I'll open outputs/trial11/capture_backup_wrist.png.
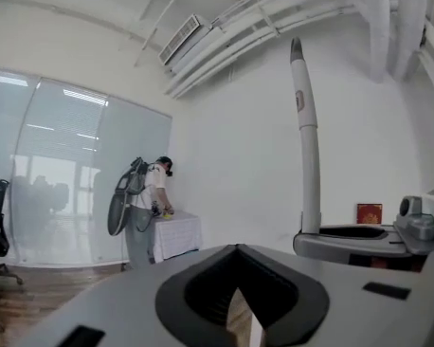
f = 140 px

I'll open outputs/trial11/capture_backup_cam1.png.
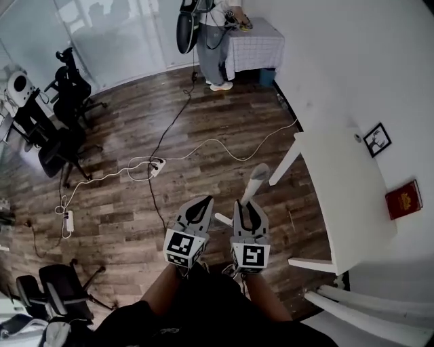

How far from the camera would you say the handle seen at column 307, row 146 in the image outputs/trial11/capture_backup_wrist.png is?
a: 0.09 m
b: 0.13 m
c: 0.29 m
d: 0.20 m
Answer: b
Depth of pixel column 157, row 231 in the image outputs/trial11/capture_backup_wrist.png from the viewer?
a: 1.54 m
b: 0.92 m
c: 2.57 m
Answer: a
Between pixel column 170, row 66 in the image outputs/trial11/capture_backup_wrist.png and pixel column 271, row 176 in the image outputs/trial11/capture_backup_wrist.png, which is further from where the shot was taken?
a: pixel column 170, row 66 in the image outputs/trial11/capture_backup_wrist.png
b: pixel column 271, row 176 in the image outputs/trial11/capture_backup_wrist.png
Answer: a
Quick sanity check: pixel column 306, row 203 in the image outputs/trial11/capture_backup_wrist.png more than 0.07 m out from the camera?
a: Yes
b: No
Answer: a
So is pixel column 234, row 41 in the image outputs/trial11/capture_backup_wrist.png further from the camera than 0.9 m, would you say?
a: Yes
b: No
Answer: a
